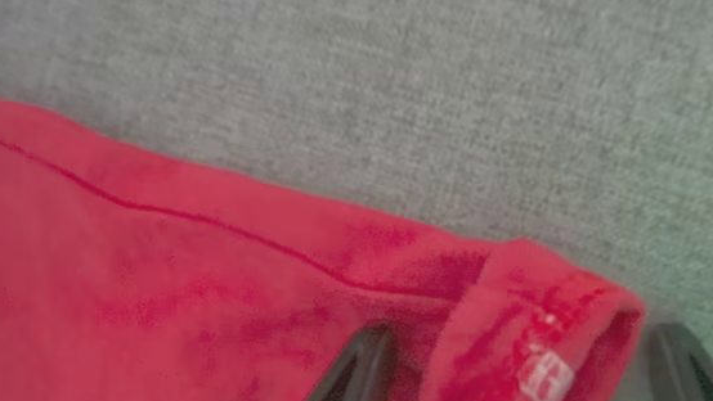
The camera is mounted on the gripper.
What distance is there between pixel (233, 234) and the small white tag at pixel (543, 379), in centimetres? Around 5.4cm, point to point.
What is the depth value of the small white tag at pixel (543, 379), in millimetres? Close to 78mm.
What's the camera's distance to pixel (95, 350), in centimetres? It's roughly 11.5cm from the lens.
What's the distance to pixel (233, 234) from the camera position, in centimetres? It's roughly 10.6cm from the lens.
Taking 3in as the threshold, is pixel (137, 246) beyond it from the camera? yes
